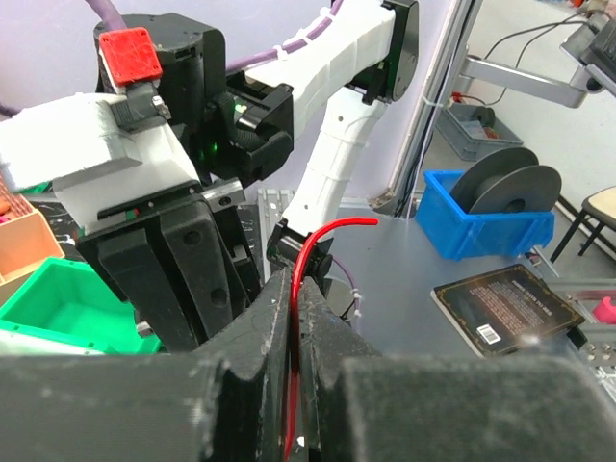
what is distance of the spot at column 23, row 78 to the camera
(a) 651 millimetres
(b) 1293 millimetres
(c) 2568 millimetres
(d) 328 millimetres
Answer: (a) 651 millimetres
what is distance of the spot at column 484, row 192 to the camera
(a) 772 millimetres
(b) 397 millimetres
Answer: (a) 772 millimetres
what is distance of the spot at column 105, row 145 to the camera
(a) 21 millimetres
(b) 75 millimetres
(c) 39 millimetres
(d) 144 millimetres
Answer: (d) 144 millimetres
